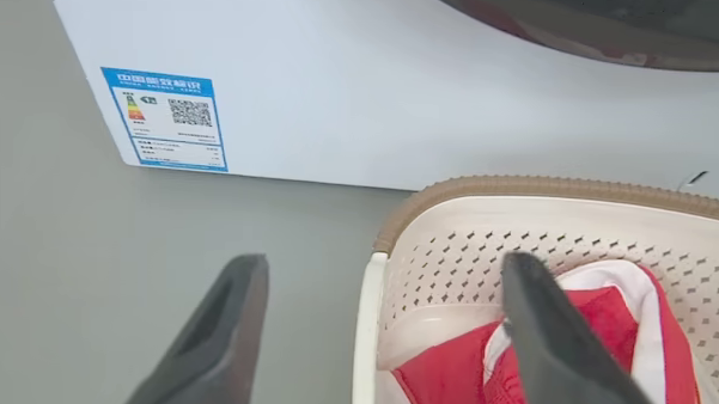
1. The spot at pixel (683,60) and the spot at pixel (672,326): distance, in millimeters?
Close to 212 millimeters.
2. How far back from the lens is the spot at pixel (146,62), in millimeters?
It's about 379 millimeters away.
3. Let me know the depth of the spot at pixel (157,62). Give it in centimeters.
About 37.9 centimeters.
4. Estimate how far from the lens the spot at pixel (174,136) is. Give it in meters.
That's 0.443 meters.
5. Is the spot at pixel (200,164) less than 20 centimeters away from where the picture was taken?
no
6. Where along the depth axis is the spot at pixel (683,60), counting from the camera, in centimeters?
Looks like 30.5 centimeters.
